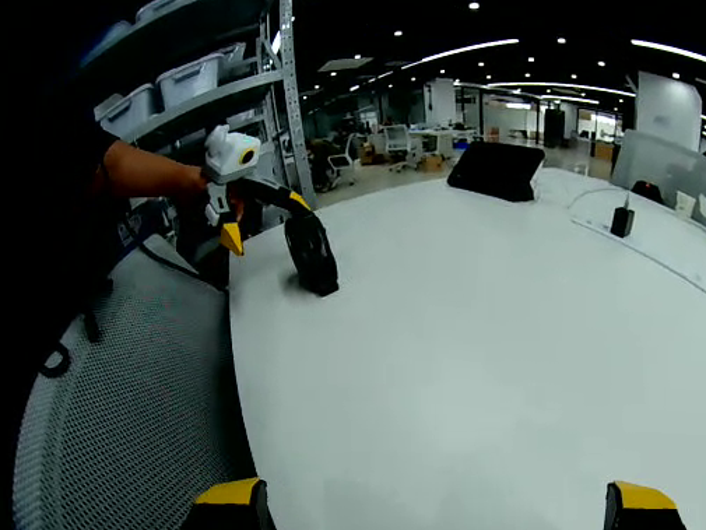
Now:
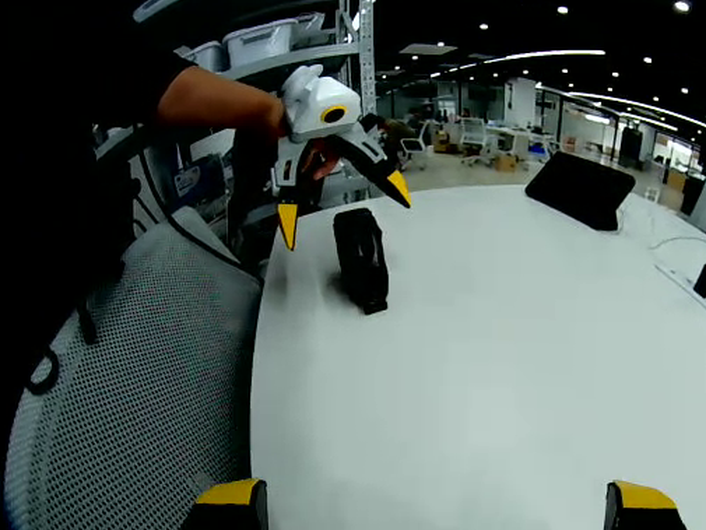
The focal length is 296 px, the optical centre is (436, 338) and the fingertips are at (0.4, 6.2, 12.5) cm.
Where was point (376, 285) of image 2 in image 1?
[327, 271]
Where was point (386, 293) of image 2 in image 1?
[336, 277]
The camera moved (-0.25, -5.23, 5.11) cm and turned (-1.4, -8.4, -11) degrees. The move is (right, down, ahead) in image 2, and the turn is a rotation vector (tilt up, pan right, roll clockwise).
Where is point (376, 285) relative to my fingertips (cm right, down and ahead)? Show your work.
Same point in image 1: (327, 271)
Lens distortion: too large to triangulate
Depth by eye ≈ 28.6 cm
Right of the camera ≈ -6.0 cm
Down from the camera ≈ -5.2 cm
Offset = (right, down, depth) − fingertips = (-6.0, -5.2, 28.6) − (0.4, 6.2, 12.5) = (-6.4, -11.4, 16.1) cm
Between the fingers? no
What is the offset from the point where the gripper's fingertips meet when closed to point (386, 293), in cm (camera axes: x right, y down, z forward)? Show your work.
Same point in image 1: (336, 277)
Lens distortion: too large to triangulate
Depth by eye ≈ 29.2 cm
Right of the camera ≈ -5.1 cm
Down from the camera ≈ -4.5 cm
Offset = (right, down, depth) − fingertips = (-5.1, -4.5, 29.2) − (0.4, 6.2, 12.5) = (-5.5, -10.7, 16.7) cm
Between the fingers? no
